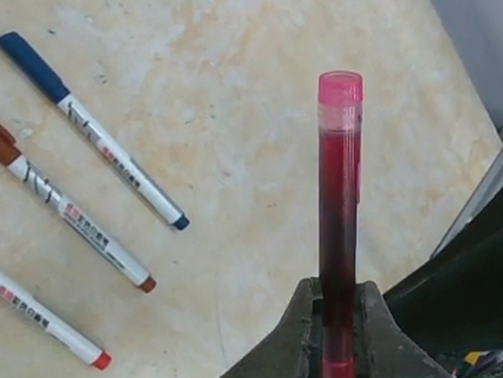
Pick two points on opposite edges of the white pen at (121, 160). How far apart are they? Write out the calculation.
True span: about 14.1 cm
Edge pixels: (5, 35), (185, 228)
Span in the image = sqrt((185 - 5)^2 + (228 - 35)^2) = 264 px
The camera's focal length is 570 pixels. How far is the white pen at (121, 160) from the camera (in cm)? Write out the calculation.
Depth = focal length * true span / span in the image = 570 * 14.1 / 264 = 30.4 cm
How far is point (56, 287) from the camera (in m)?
0.30
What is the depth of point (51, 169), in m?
0.31
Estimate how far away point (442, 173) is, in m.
0.57
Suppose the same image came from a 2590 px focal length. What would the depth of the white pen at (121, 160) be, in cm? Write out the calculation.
Depth = focal length * true span / span in the image = 2590 * 14.1 / 264 = 138.3 cm
